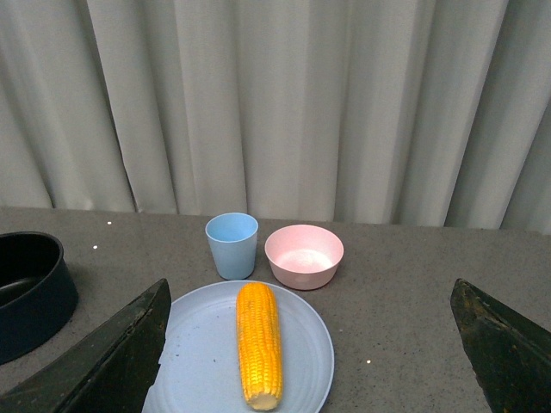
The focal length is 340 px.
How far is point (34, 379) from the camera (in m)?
0.06
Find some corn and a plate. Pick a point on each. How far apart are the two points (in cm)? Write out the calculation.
Corn: pixel (259, 339), depth ≈ 37.6 cm
Plate: pixel (198, 378), depth ≈ 38.7 cm
Offset across the image ≈ 8.5 cm
Depth offset = 38.7 − 37.6 = 1.1 cm
Distance = √(offset across the image² + depth offset²) = √(8.5² + 1.1²) = 8.6 cm
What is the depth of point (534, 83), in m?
0.52
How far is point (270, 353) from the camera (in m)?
0.37
